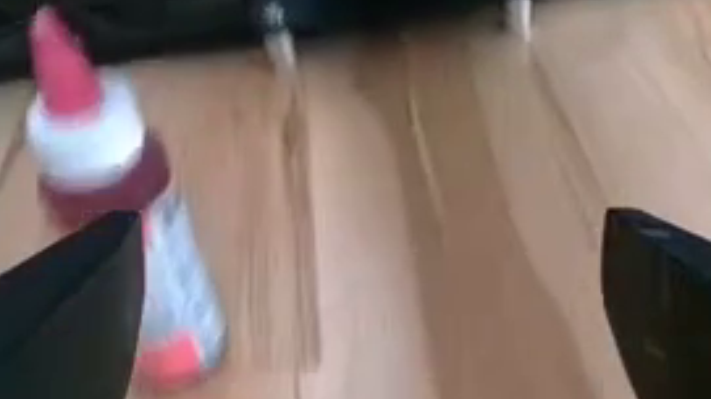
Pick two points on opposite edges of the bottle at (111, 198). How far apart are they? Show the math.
Physical span ≈ 3.0 cm
Edges: (61, 224), (169, 170)
Span in the image = √((169 − 61)² + (224 − 170)²) = 121 px
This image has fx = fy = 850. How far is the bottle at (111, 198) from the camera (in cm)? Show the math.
Distance from the camera = focal length × physical span / span in the image = 850 × 3.0 / 121 = 21.1 cm
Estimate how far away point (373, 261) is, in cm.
28.2
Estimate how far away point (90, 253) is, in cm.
9.0
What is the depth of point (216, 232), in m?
0.304
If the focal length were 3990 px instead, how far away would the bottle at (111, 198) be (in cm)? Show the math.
Distance from the camera = focal length × physical span / span in the image = 3990 × 3.0 / 121 = 98.9 cm
